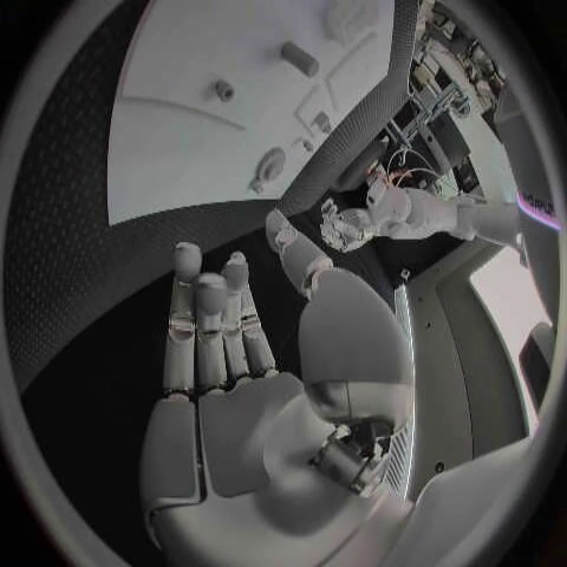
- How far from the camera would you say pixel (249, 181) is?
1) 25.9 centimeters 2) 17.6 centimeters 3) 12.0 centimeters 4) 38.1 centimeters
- 1) 25.9 centimeters
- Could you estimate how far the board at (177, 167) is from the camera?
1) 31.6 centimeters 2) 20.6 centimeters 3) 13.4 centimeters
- 3) 13.4 centimeters
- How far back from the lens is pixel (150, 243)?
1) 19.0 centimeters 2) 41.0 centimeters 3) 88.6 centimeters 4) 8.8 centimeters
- 1) 19.0 centimeters
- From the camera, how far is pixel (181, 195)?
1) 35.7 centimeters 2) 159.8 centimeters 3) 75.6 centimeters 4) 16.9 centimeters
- 4) 16.9 centimeters
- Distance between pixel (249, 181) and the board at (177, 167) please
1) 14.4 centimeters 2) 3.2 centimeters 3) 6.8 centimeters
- 1) 14.4 centimeters
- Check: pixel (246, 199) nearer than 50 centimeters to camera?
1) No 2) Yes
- 2) Yes
